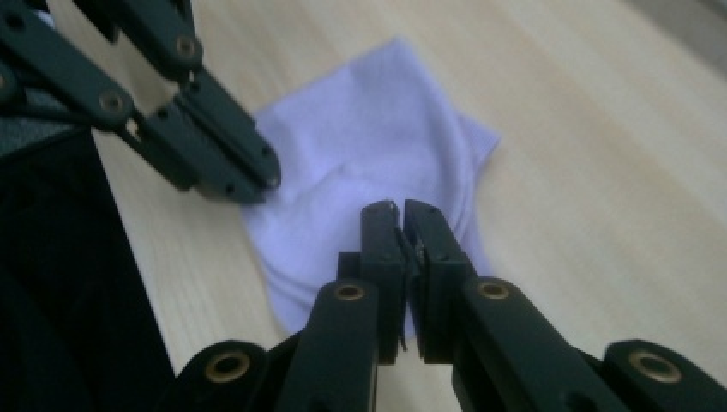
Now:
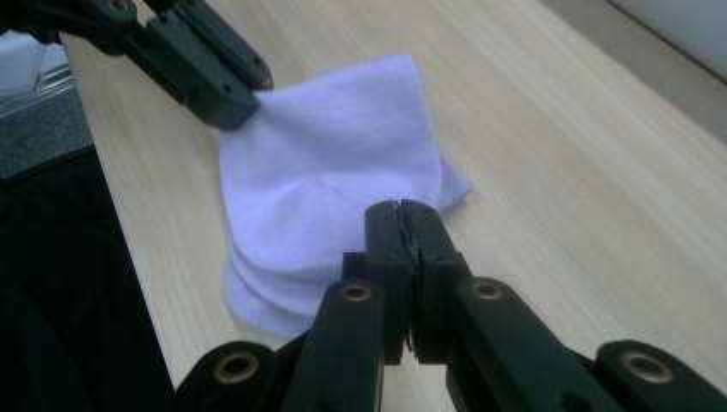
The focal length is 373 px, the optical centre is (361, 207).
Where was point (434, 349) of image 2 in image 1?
on the gripper
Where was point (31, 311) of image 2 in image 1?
[29, 302]
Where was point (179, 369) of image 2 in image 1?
hidden
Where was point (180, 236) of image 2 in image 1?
[187, 227]
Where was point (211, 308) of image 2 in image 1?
[223, 308]
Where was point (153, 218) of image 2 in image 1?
[156, 208]
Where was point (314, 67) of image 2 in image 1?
[330, 38]
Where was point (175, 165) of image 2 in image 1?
hidden
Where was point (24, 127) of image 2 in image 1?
hidden
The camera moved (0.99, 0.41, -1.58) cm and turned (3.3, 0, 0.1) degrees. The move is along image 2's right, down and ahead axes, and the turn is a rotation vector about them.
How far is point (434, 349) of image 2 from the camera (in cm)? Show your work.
Match in image 1: it moves with the camera, so can't triangulate
Depth ≈ 7.7 cm
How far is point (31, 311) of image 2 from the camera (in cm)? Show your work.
Match in image 1: (29, 302)
Lens distortion: small
Without the rotation = (29, 302) rotated by (-3.3, 0, -0.1) degrees = (24, 326)
Disparity in y = 326 - 311 = 15 px
Pixels from centre = 326 - 207 = 119 px
Depth = (focal length · move down - pixels from centre · move ahead) / disparity = (373 · 0.41 - 119 · (-1.58)) / 15 = (152.93 - (-188.02)) / 15 = 340.95 / 15 = 22.7 cm
